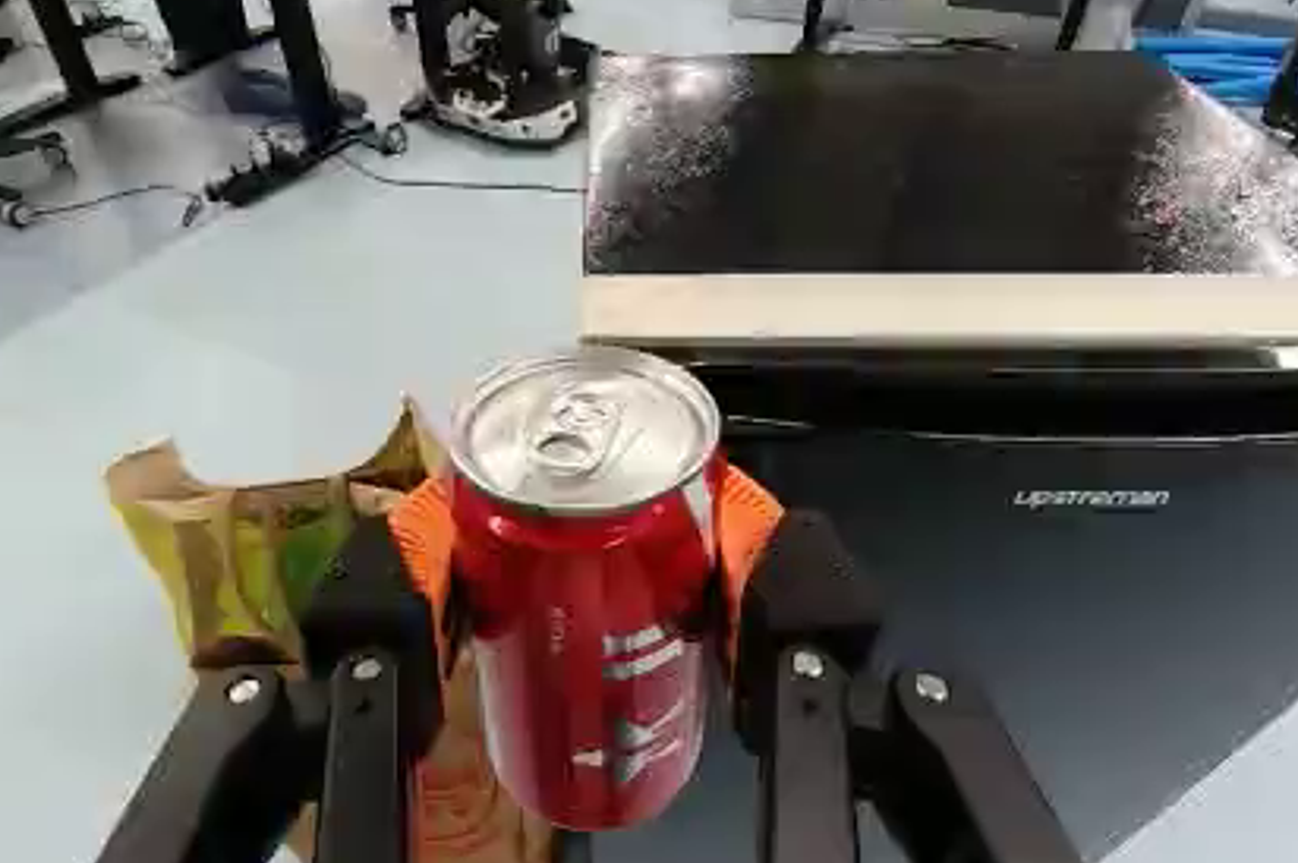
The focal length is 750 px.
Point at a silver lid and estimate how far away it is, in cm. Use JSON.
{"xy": [590, 429], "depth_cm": 14.0}
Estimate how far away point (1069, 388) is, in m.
0.34
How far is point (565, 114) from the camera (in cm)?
231.5
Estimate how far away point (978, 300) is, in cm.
36.1
